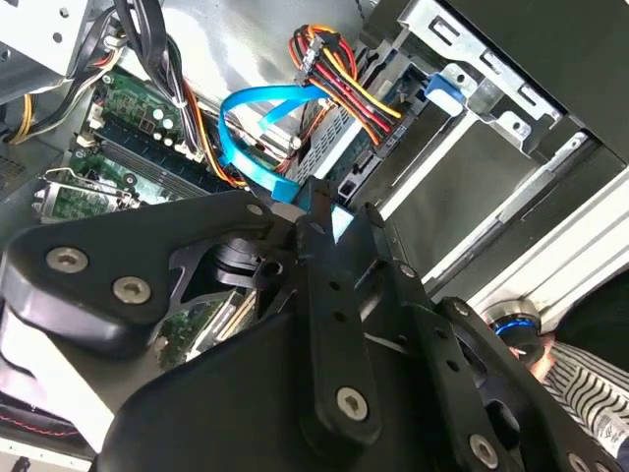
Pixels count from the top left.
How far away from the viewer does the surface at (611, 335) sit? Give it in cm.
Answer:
Approx. 68.0cm.
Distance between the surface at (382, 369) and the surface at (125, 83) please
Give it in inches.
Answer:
Approx. 11.9in.
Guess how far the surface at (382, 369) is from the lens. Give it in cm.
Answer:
Approx. 8.3cm.
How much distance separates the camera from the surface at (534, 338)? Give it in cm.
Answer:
Approx. 42.5cm.
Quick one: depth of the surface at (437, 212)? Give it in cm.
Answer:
Approx. 26.8cm.
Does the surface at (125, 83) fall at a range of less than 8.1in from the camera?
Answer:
No.
